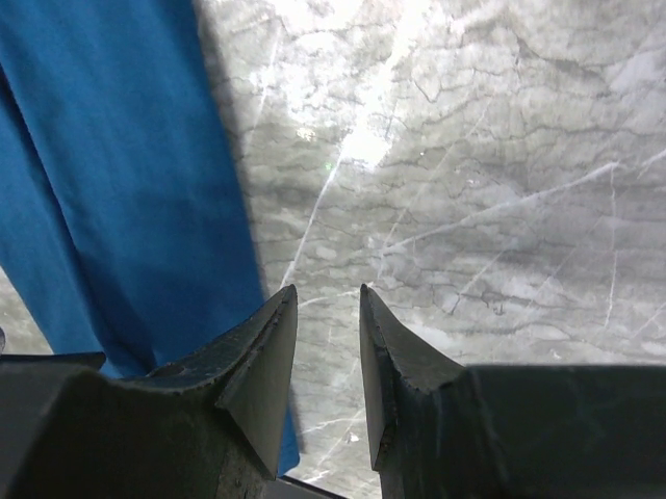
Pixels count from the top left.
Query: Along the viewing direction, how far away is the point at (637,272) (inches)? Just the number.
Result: 6.0
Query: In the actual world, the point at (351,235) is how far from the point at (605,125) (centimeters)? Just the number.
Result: 10.3
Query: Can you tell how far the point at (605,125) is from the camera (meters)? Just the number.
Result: 0.132
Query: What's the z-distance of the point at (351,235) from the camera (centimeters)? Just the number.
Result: 18.5
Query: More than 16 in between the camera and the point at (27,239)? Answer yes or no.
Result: no
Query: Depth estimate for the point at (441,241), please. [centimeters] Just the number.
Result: 17.2
